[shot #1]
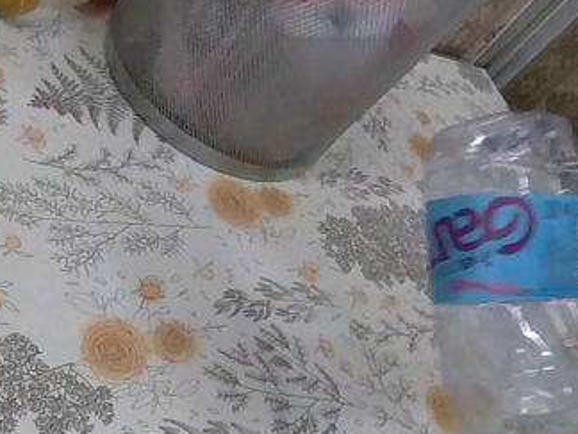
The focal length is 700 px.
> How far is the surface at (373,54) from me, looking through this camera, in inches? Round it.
The surface at (373,54) has a depth from the camera of 19 in.
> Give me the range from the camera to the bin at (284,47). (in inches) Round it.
In camera coordinates, the bin at (284,47) has a depth of 18 in.
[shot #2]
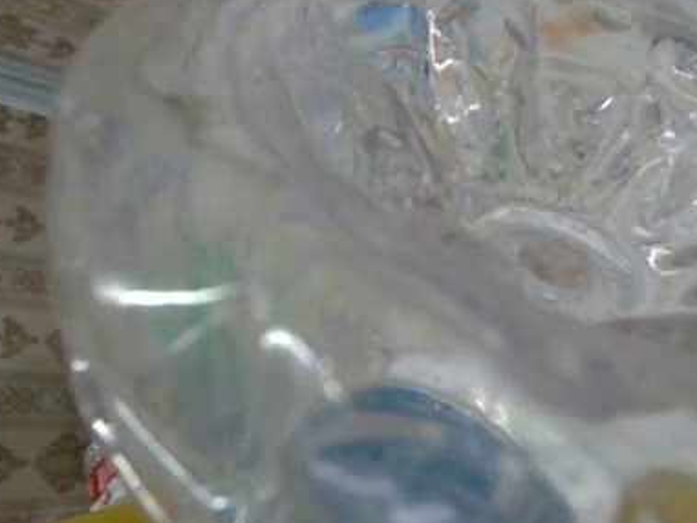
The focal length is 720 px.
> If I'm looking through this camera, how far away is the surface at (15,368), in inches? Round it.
The depth of the surface at (15,368) is 34 in.
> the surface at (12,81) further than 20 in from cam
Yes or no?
Yes
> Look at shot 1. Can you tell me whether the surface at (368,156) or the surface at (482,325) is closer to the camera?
Out of the surface at (368,156) and the surface at (482,325), closest to the camera is the surface at (482,325).
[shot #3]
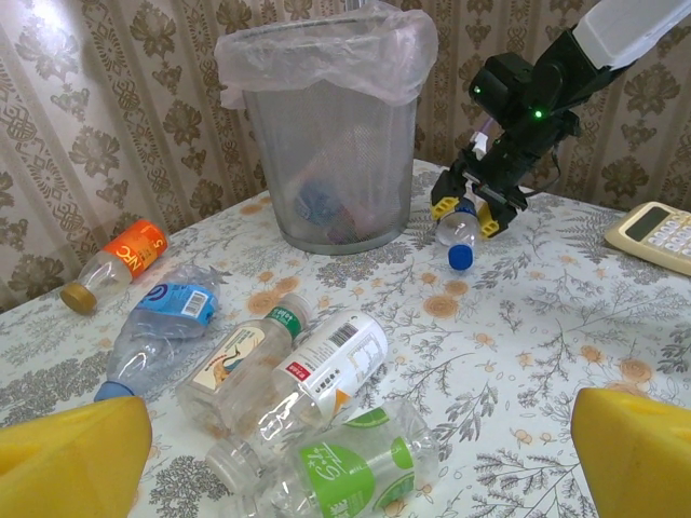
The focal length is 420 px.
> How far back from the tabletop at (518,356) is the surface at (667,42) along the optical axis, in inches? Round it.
From the viewpoint, the surface at (667,42) is farther than the tabletop at (518,356) by approximately 5 in.
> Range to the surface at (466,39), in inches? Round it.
In this image, the depth of the surface at (466,39) is roughly 29 in.
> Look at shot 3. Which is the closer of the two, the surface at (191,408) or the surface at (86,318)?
The surface at (191,408) and the surface at (86,318) differ in depth, and the closer of them is the surface at (191,408).
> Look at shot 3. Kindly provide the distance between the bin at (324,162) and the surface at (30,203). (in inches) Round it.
The bin at (324,162) and the surface at (30,203) are 16 in apart.
